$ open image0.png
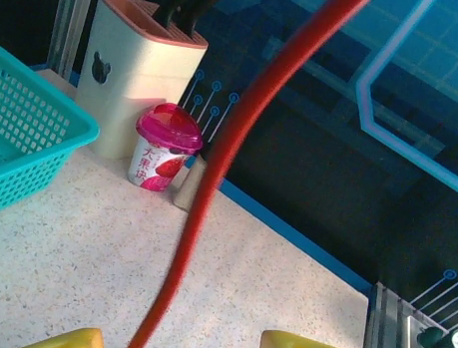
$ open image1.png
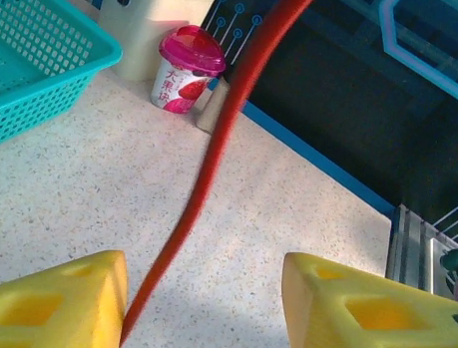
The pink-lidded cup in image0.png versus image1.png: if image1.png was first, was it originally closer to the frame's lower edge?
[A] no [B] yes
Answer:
A
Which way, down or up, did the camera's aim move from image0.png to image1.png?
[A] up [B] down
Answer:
B
